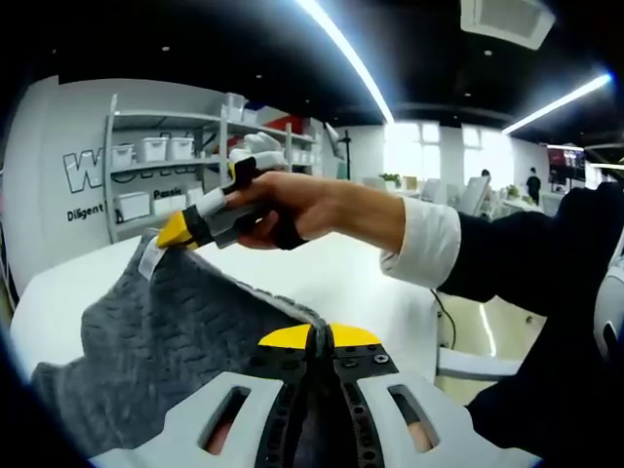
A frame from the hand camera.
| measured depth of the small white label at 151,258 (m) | 0.2 |
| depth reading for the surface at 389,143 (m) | 5.0 |
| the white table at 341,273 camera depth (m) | 0.4 |
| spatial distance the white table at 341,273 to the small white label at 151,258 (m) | 0.3 |
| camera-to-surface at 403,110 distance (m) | 4.2 |
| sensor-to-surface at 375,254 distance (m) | 0.5 |
